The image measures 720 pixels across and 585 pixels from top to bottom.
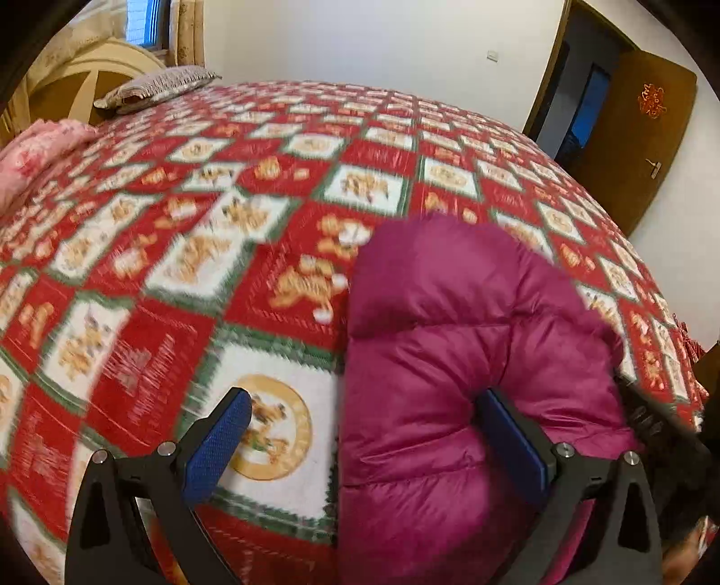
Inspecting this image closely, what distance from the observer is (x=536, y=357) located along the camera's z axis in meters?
0.107

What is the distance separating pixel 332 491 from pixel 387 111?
732 mm

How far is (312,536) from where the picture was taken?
0.300ft

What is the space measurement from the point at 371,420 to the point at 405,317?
0.145 feet

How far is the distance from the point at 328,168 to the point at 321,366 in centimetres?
24.0

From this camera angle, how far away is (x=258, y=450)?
0.369ft

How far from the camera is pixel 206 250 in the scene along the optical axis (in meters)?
0.184

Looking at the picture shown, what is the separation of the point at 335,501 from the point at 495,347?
0.100 meters

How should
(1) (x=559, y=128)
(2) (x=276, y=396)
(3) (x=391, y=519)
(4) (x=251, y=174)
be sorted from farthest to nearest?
1. (1) (x=559, y=128)
2. (4) (x=251, y=174)
3. (2) (x=276, y=396)
4. (3) (x=391, y=519)

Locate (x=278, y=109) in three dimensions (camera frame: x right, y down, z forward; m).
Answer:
(-0.188, -0.448, 0.476)

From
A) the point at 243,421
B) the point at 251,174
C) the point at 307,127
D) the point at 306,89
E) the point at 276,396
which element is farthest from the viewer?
the point at 306,89

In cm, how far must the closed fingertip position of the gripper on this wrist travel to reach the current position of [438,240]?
7.9

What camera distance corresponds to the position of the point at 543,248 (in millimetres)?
274

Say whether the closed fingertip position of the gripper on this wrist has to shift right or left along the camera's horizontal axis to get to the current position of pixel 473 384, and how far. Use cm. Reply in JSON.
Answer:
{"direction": "right", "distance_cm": 4.6}

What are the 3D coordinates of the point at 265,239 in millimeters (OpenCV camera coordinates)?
(-75, -55, 199)

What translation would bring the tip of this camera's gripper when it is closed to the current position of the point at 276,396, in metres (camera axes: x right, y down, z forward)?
(-0.044, 0.008, 0.000)

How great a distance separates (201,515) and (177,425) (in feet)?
0.156

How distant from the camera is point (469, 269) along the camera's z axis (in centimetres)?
12.1

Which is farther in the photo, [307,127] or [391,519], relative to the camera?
[307,127]

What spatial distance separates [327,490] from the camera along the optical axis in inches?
4.21

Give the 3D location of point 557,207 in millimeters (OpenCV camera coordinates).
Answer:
(341, -181, 376)

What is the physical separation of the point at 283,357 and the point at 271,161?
0.256 m

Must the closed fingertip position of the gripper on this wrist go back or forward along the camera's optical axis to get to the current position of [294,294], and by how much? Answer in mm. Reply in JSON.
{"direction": "forward", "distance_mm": 41}

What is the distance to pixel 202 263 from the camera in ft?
0.579

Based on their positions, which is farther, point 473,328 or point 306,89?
point 306,89

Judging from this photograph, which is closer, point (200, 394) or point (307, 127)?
point (200, 394)

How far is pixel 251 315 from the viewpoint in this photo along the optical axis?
15.7 centimetres
